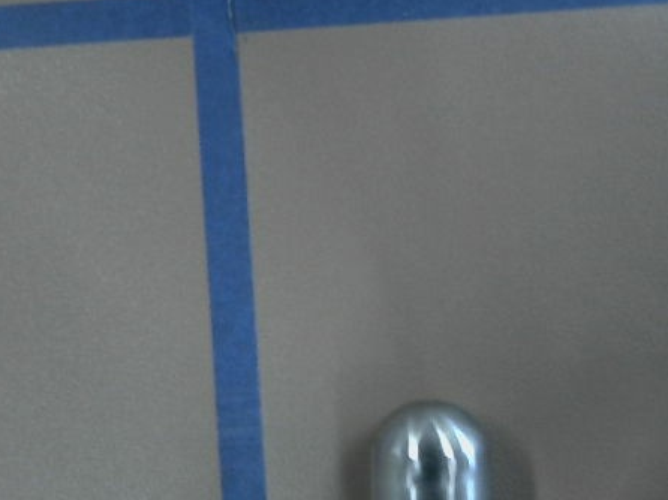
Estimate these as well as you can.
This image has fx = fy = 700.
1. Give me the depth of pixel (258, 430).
approx. 6.1 in
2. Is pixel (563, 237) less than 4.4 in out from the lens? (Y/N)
N
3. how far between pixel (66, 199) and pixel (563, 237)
approx. 4.4 in
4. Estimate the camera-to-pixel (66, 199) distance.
approx. 6.4 in
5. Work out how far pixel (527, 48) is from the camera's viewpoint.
approx. 6.0 in
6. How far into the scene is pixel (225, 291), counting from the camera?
approx. 6.2 in
